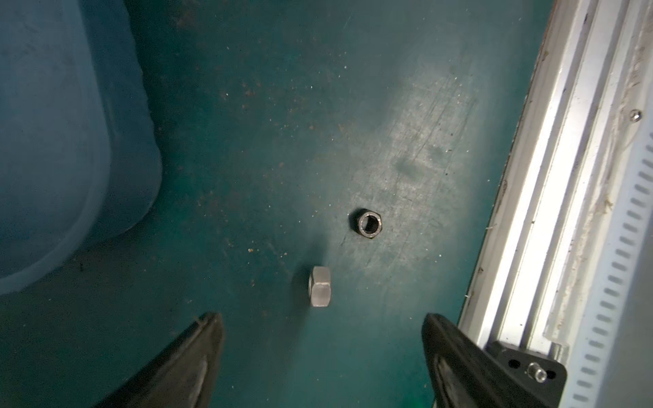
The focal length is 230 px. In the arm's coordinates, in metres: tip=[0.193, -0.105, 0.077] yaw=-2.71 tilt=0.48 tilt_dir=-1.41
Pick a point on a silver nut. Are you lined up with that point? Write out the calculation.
Silver nut: at (320, 291)
Going straight down, the gripper lands at: (312, 283)
Gap right in the picture ≈ 0.004 m
Gap up in the picture ≈ -0.005 m
Picture right, in the arm's axes = (cos(yaw), sin(yaw)) = (cos(-2.71), sin(-2.71)) = (-0.908, -0.418)
Picture up, in the arm's axes = (-sin(yaw), cos(yaw)) = (0.418, -0.908)
Move = gap right * picture right + gap up * picture up = 0.004 * (-0.908, -0.418) + (-0.005) * (0.418, -0.908) = (-0.006, 0.003) m
Target = tip + move = (0.193, -0.105) + (-0.006, 0.003) = (0.187, -0.102) m
Distance to move = sqrt((-0.006)^2 + 0.003^2) = 0.007 m
Lined up (within 0.02 m)? 0.007 < 0.02, so yes
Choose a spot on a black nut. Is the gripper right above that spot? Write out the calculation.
Black nut: at (367, 225)
Going straight down, the gripper lands at: (312, 283)
Gap right in the picture ≈ 0.042 m
Gap up in the picture ≈ 0.030 m
Picture right, in the arm's axes = (cos(yaw), sin(yaw)) = (cos(-2.71), sin(-2.71)) = (-0.908, -0.418)
Picture up, in the arm's axes = (-sin(yaw), cos(yaw)) = (0.418, -0.908)
Move = gap right * picture right + gap up * picture up = 0.042 * (-0.908, -0.418) + 0.030 * (0.418, -0.908) = (-0.026, -0.045) m
Target = tip + move = (0.193, -0.105) + (-0.026, -0.045) = (0.167, -0.150) m
Distance to move = sqrt((-0.026)^2 + (-0.045)^2) = 0.052 m
Lined up (within 0.02 m)? 0.052 >= 0.02, so no
